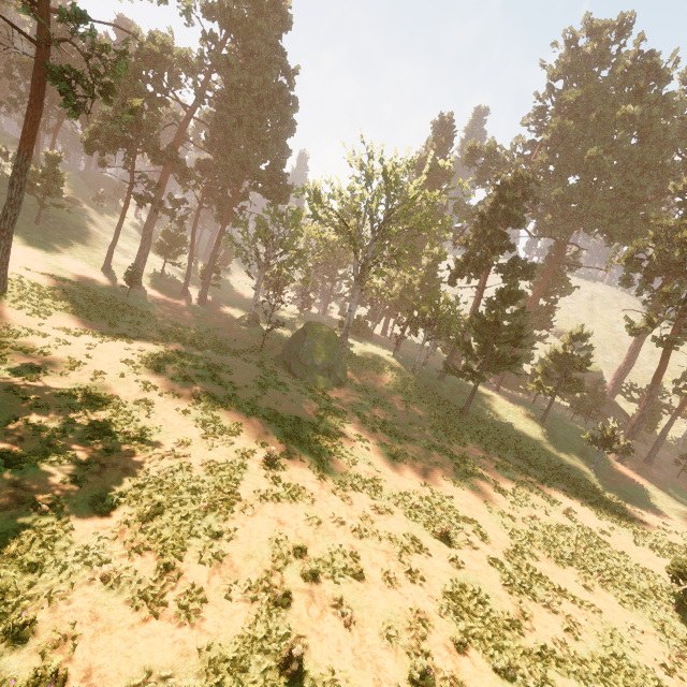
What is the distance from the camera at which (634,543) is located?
22172mm

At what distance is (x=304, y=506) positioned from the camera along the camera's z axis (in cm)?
1454

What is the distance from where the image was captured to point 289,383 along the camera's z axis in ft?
94.1

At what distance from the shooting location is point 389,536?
1488 cm

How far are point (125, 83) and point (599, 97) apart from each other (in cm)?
5913

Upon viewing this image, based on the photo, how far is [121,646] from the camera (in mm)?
7664

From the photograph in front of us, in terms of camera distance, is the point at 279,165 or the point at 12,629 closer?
the point at 12,629

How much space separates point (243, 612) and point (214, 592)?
99 cm

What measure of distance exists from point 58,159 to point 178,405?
39.4 metres

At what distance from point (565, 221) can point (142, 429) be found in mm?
60803

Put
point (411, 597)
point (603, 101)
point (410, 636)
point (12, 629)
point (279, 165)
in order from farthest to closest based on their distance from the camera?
1. point (603, 101)
2. point (279, 165)
3. point (411, 597)
4. point (410, 636)
5. point (12, 629)

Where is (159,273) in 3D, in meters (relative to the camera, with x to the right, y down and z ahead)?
(-26.29, -10.04, 49.06)

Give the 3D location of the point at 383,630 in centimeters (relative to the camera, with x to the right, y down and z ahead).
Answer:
(121, 864, 1034)

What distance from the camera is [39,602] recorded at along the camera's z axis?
308 inches

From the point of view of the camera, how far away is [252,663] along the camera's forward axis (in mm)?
8250

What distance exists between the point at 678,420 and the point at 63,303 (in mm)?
84795

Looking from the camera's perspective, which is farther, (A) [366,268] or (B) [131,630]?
(A) [366,268]

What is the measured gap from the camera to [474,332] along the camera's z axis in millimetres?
33250

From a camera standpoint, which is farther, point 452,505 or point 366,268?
point 366,268

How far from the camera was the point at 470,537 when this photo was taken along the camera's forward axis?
17.2 m

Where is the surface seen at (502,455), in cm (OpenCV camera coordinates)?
(1415, 996, 3050)

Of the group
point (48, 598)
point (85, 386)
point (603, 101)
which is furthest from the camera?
point (603, 101)

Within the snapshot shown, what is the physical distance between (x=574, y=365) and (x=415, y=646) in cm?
3491
